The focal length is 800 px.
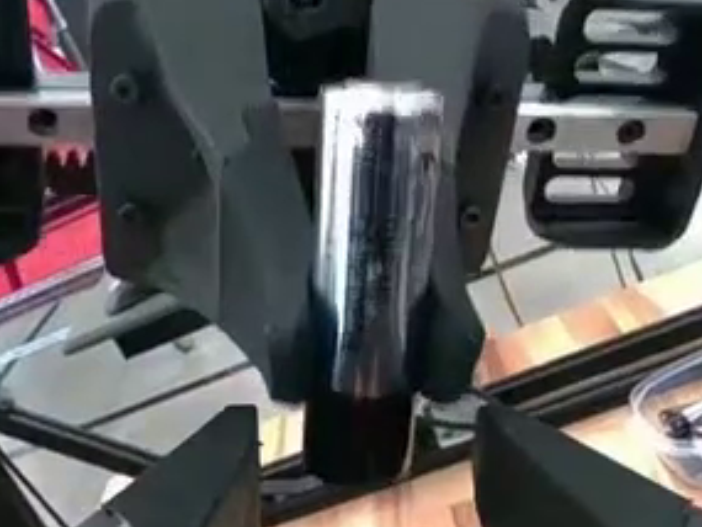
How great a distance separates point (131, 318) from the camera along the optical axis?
983mm

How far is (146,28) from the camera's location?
147 millimetres

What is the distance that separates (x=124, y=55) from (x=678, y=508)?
12.4cm

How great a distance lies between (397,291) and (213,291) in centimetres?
5.6

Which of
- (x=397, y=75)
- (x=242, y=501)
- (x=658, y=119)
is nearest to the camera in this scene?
(x=242, y=501)

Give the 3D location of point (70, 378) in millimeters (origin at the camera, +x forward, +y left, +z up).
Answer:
(3474, 1260, -512)

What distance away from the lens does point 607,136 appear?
197 millimetres

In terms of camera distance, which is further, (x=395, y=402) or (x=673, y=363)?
(x=673, y=363)

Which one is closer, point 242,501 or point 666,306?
point 242,501

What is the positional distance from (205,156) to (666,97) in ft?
0.39

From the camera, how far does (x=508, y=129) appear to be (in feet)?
0.57

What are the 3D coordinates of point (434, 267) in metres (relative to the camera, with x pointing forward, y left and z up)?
(0.111, -0.011, -0.001)

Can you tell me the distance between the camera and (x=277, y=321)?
110 mm

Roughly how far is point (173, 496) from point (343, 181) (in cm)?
4.4

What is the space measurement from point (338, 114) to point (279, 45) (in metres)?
0.08

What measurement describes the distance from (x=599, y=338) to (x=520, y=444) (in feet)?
2.34

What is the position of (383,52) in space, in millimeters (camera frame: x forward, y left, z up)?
(159, -6, 41)

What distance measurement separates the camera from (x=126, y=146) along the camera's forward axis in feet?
0.52

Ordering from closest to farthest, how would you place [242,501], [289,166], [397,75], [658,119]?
[242,501]
[289,166]
[397,75]
[658,119]

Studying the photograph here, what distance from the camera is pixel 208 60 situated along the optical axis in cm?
14.3

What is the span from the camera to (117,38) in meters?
0.15

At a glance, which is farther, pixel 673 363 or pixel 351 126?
pixel 673 363

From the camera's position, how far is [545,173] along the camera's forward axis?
8.22 inches
